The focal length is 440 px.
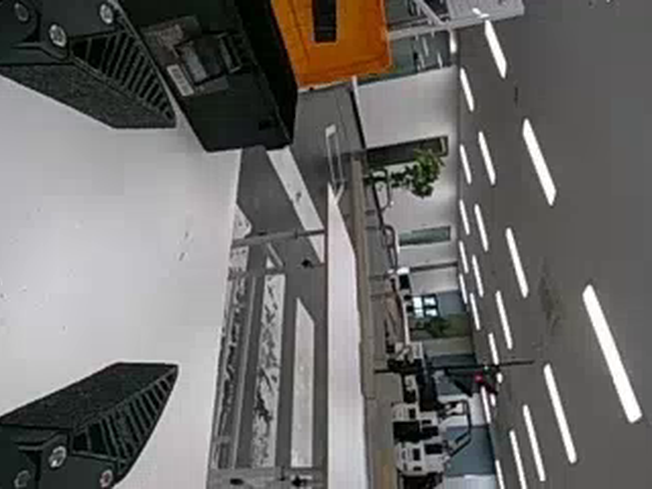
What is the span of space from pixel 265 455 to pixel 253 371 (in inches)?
20.19

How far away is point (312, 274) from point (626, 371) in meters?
2.948

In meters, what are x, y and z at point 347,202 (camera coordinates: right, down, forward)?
(0.395, -0.768, 8.141)

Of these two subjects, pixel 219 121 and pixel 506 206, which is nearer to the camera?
pixel 219 121

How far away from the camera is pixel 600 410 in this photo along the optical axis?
4530 mm

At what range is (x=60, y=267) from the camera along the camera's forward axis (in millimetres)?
412

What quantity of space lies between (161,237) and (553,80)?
5346 mm

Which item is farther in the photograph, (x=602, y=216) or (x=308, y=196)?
(x=308, y=196)

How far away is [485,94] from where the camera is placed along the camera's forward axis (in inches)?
313.09

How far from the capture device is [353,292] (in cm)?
203.3

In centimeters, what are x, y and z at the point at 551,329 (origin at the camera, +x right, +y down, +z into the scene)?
(304.3, 114.5, 589.8)

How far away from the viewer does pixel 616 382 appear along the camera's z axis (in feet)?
12.798

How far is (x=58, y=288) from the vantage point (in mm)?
405

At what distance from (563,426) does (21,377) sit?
21.907 feet

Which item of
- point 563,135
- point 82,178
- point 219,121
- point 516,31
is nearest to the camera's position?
point 82,178

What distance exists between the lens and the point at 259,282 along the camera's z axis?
3040 mm

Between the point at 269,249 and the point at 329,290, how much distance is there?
0.608 m

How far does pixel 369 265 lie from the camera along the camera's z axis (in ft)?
28.407

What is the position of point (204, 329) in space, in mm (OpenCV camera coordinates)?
(-179, 125, 659)

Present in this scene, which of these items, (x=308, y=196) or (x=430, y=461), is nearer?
(x=308, y=196)

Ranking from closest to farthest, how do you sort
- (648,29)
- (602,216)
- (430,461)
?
(648,29), (602,216), (430,461)

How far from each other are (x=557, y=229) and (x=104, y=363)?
18.565 feet

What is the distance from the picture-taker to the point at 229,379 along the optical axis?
2357mm
